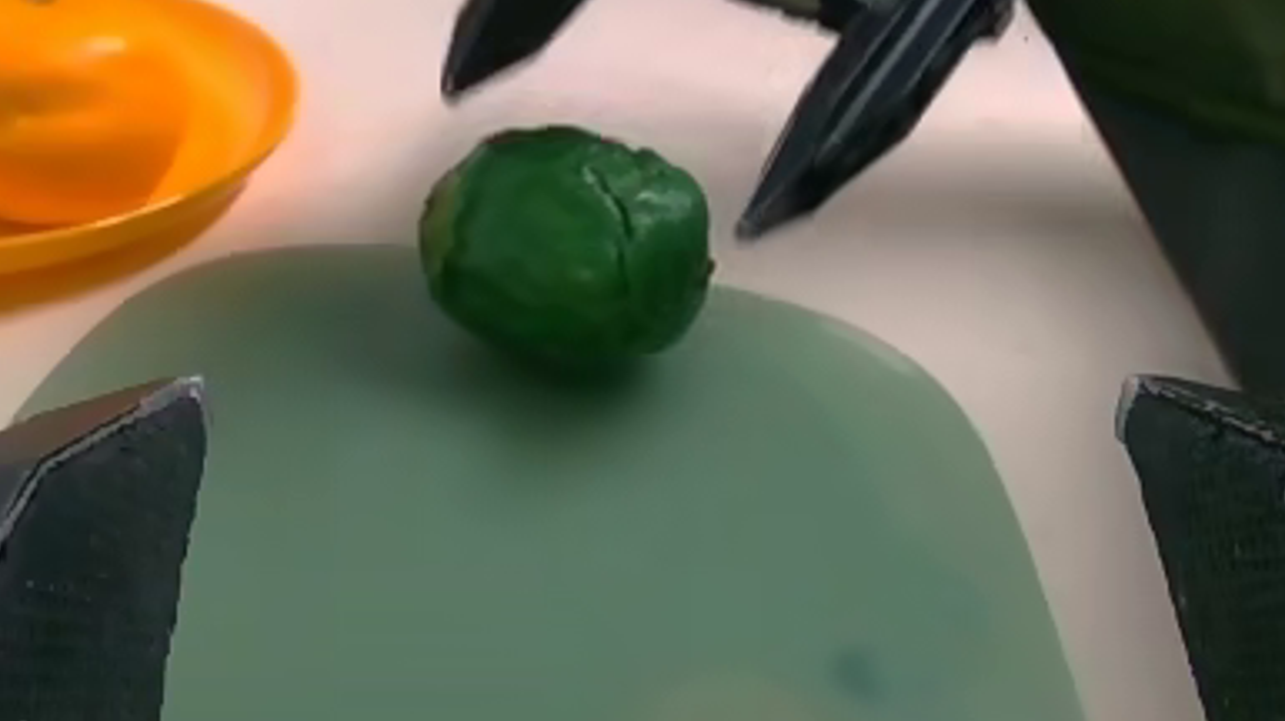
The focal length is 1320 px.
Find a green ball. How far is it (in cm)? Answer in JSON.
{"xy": [565, 238], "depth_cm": 27.0}
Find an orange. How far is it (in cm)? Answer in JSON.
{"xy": [38, 95], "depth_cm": 30.5}
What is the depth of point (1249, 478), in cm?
8.4
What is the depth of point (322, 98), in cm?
42.4
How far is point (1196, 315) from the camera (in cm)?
36.0
